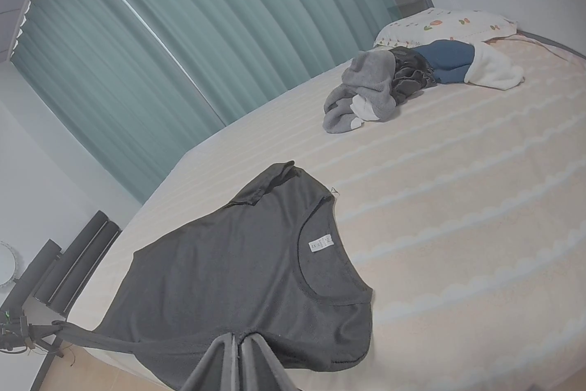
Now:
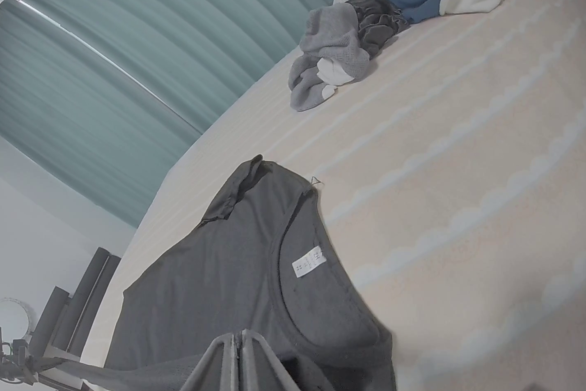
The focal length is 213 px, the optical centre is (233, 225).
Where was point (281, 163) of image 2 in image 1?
[309, 171]
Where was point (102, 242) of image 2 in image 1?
[103, 207]
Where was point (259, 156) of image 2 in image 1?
[292, 162]
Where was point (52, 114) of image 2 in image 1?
[84, 72]
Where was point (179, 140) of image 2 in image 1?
[203, 126]
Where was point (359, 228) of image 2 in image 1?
[360, 228]
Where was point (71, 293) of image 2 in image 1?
[63, 249]
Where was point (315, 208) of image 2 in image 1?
[331, 210]
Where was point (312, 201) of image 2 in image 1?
[329, 204]
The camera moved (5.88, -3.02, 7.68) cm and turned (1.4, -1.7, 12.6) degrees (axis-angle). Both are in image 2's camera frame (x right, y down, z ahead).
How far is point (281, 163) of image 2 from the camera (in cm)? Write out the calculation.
In image 1: (309, 171)
Lens distortion: small
With the camera's turn undone = (309, 171) rotated by (-1.4, 1.7, -12.6) degrees = (302, 160)
Shift in x = 302 − 281 = 21 px
Pixels from centre = 302 − 233 = 69 px
Depth = (focal length × move right − pixels from centre × move ahead) ÷ shift = (213 × 5.88 − 69 × 7.68) ÷ 21 = (1252.44 − 529.92) ÷ 21 = 722.52 ÷ 21 = 34.4 cm
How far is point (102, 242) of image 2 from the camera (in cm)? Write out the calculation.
In image 1: (103, 207)
Lens distortion: too large to triangulate
Estimated depth ≈ 234.1 cm
